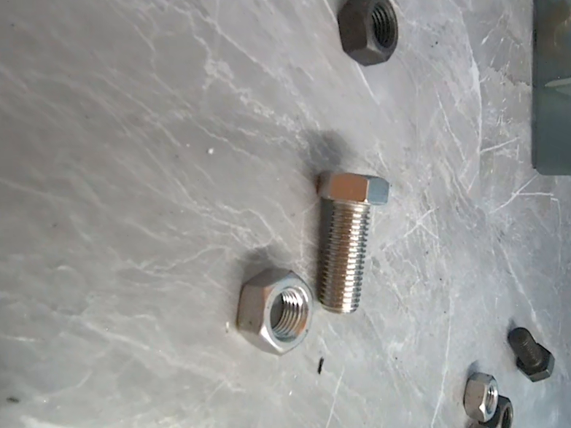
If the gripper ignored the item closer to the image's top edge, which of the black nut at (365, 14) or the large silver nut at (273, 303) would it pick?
the large silver nut
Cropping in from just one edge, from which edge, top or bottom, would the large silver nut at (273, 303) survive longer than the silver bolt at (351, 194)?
top
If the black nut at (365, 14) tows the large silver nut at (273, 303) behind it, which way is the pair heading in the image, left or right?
right
